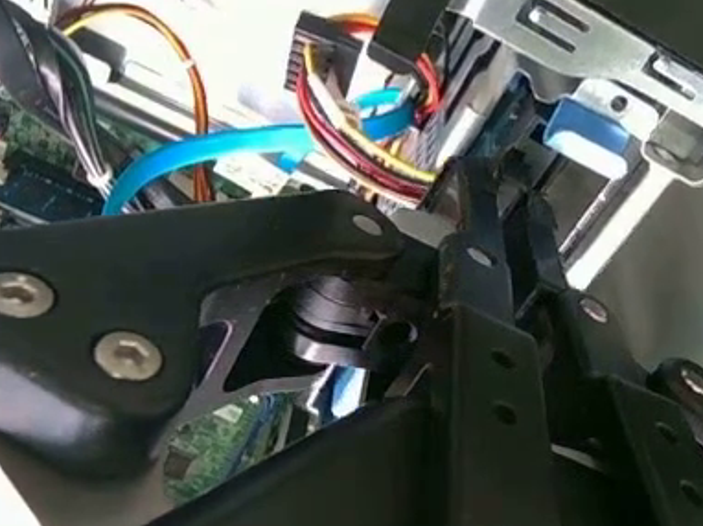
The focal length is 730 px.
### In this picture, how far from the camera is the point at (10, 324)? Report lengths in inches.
2.8 inches

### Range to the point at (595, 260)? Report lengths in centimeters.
15.8 centimeters

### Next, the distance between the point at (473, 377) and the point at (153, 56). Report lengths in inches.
10.2 inches

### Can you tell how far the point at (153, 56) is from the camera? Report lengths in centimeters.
30.6 centimeters

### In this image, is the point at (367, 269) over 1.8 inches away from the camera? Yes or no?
yes

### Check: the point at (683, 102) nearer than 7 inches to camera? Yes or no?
yes

